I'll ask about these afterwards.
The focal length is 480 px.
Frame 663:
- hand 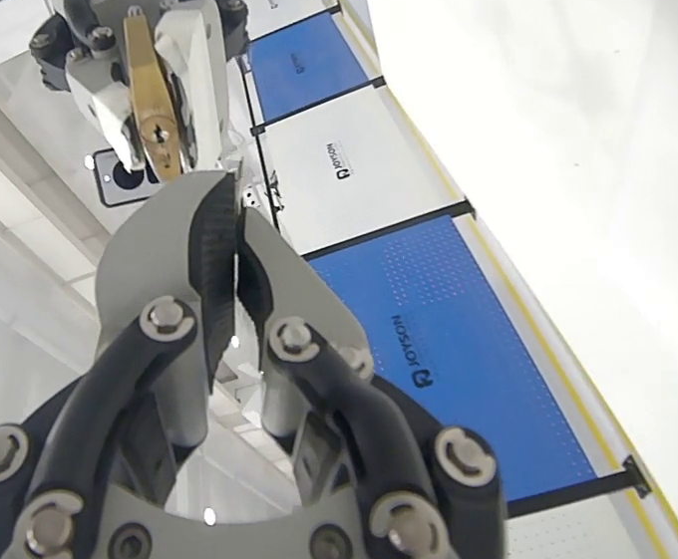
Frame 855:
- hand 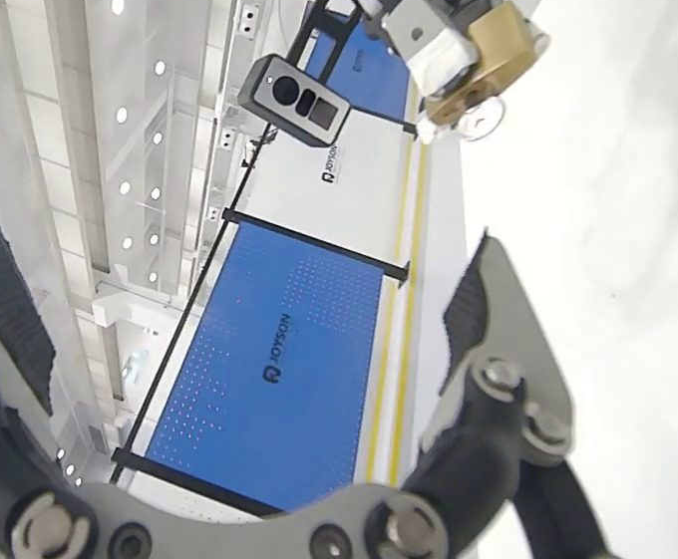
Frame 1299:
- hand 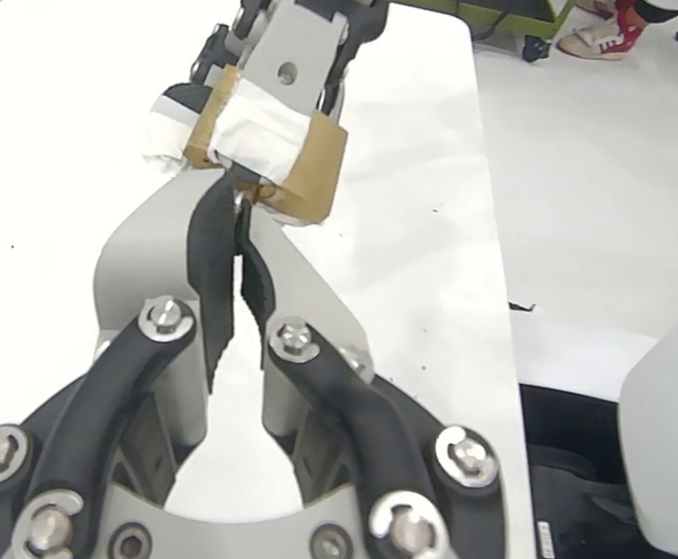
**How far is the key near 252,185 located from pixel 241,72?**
0.03 meters.

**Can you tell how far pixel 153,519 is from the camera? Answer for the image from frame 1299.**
0.06 meters.

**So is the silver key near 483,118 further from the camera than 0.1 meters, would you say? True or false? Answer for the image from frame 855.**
True.

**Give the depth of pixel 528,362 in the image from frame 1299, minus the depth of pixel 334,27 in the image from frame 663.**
-3.53 meters.

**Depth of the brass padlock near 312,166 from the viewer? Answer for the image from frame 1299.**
0.13 meters.

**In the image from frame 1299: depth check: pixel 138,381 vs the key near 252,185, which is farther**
The key near 252,185.

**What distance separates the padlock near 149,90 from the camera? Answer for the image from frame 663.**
0.13 meters.

